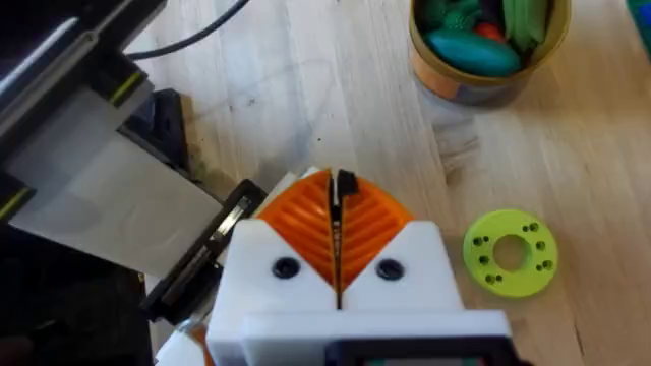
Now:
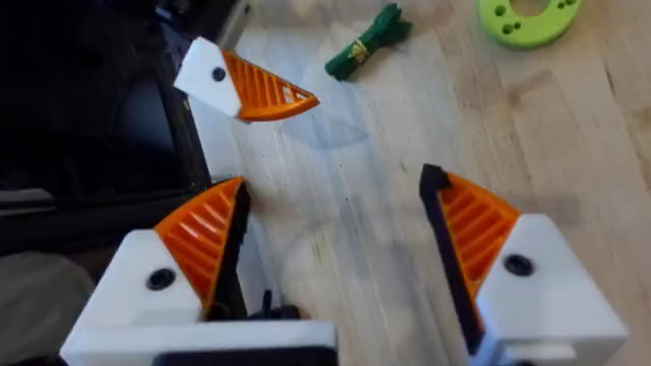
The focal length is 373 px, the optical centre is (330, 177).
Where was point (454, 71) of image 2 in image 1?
hidden
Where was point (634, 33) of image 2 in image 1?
[600, 300]
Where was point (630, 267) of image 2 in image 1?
out of view
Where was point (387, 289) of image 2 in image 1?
out of view
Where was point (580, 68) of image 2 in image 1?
[552, 325]
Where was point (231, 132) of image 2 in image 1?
hidden
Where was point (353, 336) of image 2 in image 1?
out of view
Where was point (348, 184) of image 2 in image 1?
out of view
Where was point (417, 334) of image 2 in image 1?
out of view
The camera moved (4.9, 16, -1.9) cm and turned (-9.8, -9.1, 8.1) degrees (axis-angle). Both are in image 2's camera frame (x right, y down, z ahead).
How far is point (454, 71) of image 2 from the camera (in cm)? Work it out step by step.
Match in image 1: hidden, so can't triangulate
Depth: about 40.4 cm
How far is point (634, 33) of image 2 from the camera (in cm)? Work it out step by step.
Match in image 1: (600, 300)
Lens distortion: small
Without the rotation = (600, 300) rotated by (9.8, 9.1, -8.1) degrees = (703, 198)
Shift in y = 198 - 33 = 165 px
Pixels from centre = 198 - 177 = 21 px
Depth = (focal length * move down - pixels from centre * move ahead) / shift = (373 * 16 - 21 * (-1.9)) / 165 = (5968 - (-39.9)) / 165 = 6007.9 / 165 = 36.4 cm
